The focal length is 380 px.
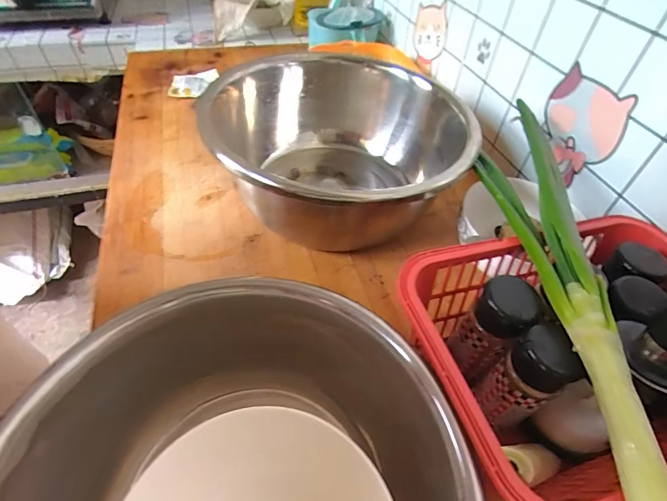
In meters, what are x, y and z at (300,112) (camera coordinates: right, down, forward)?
(-0.047, -0.195, 0.539)

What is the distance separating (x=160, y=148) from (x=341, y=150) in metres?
0.254

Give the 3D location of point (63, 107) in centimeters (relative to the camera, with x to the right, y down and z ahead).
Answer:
(-84.9, -44.9, 119.4)

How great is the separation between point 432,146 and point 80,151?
1.176 m

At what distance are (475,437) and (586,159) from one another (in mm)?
327

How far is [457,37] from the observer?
563 mm

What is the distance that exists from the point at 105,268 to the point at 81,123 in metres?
1.005

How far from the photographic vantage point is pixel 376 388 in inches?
9.89

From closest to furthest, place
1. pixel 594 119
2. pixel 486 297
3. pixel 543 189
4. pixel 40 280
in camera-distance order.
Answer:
pixel 486 297 → pixel 543 189 → pixel 594 119 → pixel 40 280

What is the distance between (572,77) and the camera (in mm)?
393

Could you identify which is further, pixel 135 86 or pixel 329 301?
pixel 135 86

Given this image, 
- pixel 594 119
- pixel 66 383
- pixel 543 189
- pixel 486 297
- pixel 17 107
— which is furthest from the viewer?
pixel 17 107

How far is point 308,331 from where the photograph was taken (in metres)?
0.274

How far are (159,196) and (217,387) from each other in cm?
28.3

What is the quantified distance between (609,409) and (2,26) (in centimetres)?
120.6

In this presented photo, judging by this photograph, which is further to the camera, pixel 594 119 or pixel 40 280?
pixel 40 280

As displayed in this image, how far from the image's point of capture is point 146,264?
39.9 centimetres

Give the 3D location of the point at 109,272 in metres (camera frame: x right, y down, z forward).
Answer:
(-0.232, 0.023, 0.393)

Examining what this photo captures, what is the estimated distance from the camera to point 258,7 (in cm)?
87.9

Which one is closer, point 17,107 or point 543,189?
point 543,189

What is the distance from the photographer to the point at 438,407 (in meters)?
0.217

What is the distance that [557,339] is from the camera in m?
0.245

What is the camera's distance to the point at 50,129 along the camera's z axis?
1.076 m
